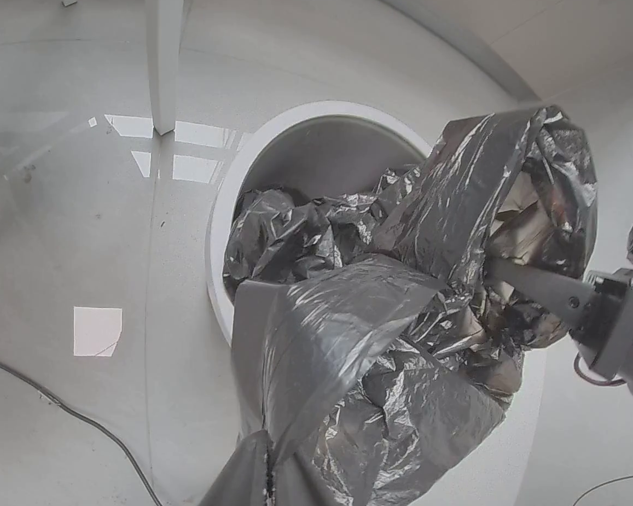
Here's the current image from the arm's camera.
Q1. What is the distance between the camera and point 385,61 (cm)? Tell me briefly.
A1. From the lens, point 385,61 is about 63.2 cm away.

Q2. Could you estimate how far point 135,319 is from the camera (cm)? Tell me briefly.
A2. The distance from the camera to point 135,319 is 30.7 cm.

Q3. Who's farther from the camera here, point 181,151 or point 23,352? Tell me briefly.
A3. As for point 181,151 and point 23,352, the farther away is point 181,151.

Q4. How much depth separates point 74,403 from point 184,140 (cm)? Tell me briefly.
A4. Behind point 74,403, at a greater camera distance, sits point 184,140, by 13.2 cm.

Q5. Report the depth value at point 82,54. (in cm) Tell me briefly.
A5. Point 82,54 sits 31.4 cm from the camera.

